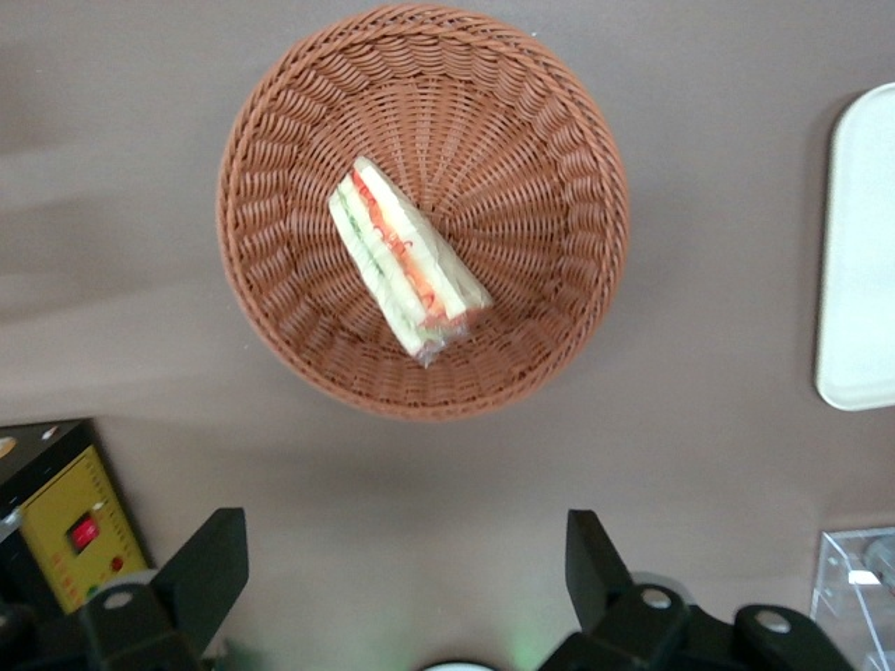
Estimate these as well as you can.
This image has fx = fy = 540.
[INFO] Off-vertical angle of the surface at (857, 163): 89 degrees
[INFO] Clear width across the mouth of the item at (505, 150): 27.3 cm
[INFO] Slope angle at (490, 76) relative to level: 65 degrees
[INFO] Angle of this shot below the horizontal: 68 degrees
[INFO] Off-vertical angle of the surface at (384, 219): 47 degrees
